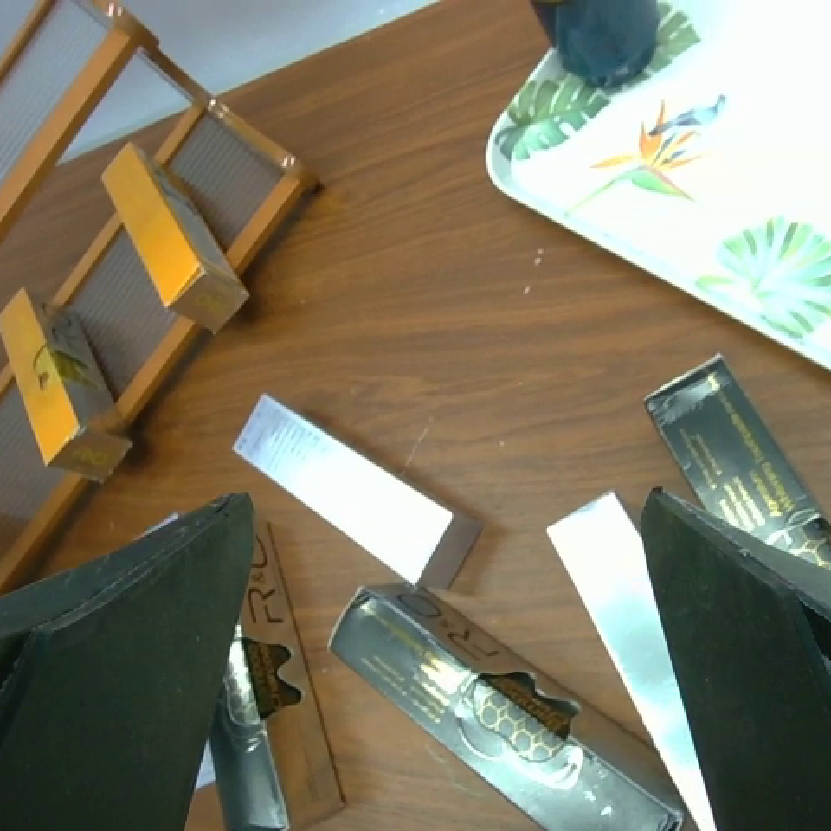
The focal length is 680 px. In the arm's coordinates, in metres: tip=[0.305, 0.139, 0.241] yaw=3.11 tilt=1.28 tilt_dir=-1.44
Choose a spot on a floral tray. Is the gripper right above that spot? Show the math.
Floral tray: at (790, 168)
Spot straight below the gripper: (643, 594)
Gap right in the picture ≈ 0.092 m
Gap up in the picture ≈ 0.218 m
Picture right, in the arm's axes = (cos(yaw), sin(yaw)) = (cos(3.11), sin(3.11)) = (-1.000, 0.032)
Picture up, in the arm's axes = (-sin(yaw), cos(yaw)) = (-0.032, -1.000)
Move = gap right × picture right + gap up × picture up = 0.092 × (-1.000, 0.032) + 0.218 × (-0.032, -1.000) = (-0.099, -0.215) m
Goal = tip + move = (0.305, 0.139) + (-0.099, -0.215) = (0.206, -0.076) m
Distance to move = √((-0.099)² + (-0.215)²) = 0.237 m
Lined up (within 0.02 m)? 0.237 ≥ 0.02, so no
